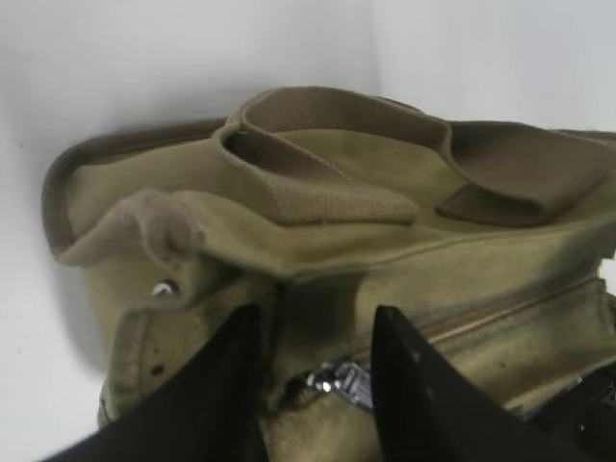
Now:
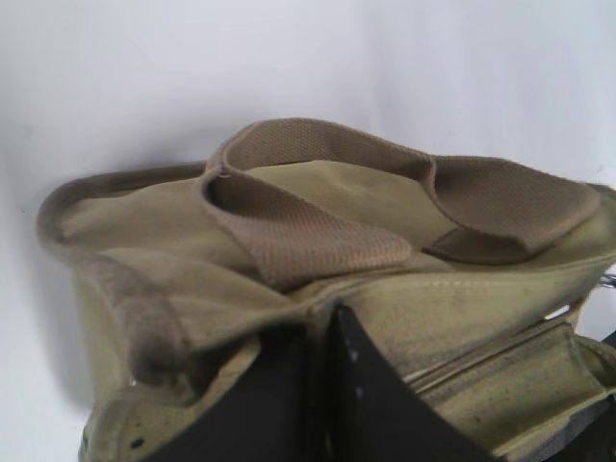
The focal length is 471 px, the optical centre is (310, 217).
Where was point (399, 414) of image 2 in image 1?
on the gripper
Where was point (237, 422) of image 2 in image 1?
on the gripper
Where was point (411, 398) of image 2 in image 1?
on the gripper
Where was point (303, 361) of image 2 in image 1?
on the gripper
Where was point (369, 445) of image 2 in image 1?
on the gripper
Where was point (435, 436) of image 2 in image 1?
on the gripper
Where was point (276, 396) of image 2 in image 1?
on the gripper
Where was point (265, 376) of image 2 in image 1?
on the gripper
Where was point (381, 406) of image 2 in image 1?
on the gripper
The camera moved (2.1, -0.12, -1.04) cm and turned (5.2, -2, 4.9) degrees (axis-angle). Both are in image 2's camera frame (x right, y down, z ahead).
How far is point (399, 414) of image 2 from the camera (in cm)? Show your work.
Match in image 1: it moves with the camera, so can't triangulate
Depth by eye ≈ 7.2 cm
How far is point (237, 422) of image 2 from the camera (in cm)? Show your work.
Match in image 1: it moves with the camera, so can't triangulate
Depth by eye ≈ 7.0 cm
